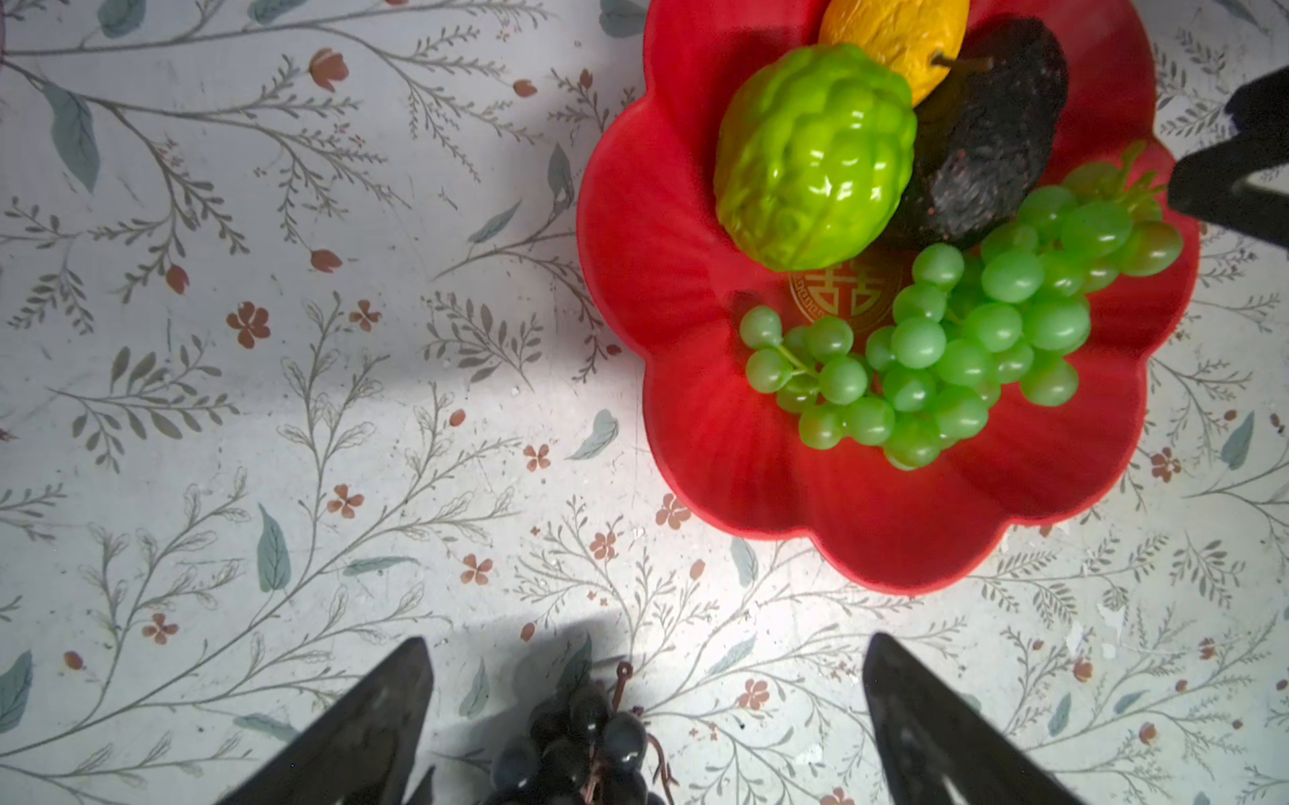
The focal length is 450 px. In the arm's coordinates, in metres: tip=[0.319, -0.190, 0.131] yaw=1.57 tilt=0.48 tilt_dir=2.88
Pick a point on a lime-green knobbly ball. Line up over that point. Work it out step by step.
Lime-green knobbly ball: at (821, 124)
Where the gripper would land: (606, 518)
Offset right in the image ≈ 0.065 m
Offset up in the image ≈ 0.134 m
Image right, in the arm's axes = (cos(yaw), sin(yaw)) = (cos(1.57), sin(1.57)) = (0.001, 1.000)
Image up, in the arm's axes = (-sin(yaw), cos(yaw)) = (-1.000, 0.001)
Move = offset right * image right + offset up * image up = 0.065 * (0.001, 1.000) + 0.134 * (-1.000, 0.001) = (-0.134, 0.065) m
New position = tip + move = (0.319, -0.190) + (-0.134, 0.065) = (0.185, -0.125) m
Distance to move = sqrt((-0.134)^2 + 0.065^2) = 0.149 m
Lined up before the move (within 0.02 m)? 0.149 >= 0.02, so no
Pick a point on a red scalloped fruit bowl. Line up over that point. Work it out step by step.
Red scalloped fruit bowl: at (901, 529)
Where the gripper would land: (606, 518)
Offset right in the image ≈ 0.124 m
Offset up in the image ≈ -0.001 m
Image right, in the arm's axes = (cos(yaw), sin(yaw)) = (cos(1.57), sin(1.57)) = (0.001, 1.000)
Image up, in the arm's axes = (-sin(yaw), cos(yaw)) = (-1.000, 0.001)
Move = offset right * image right + offset up * image up = 0.124 * (0.001, 1.000) + (-0.001) * (-1.000, 0.001) = (0.001, 0.124) m
New position = tip + move = (0.319, -0.190) + (0.001, 0.124) = (0.320, -0.066) m
Distance to move = sqrt(0.001^2 + 0.124^2) = 0.124 m
Lined up before the move (within 0.02 m)? 0.124 >= 0.02, so no
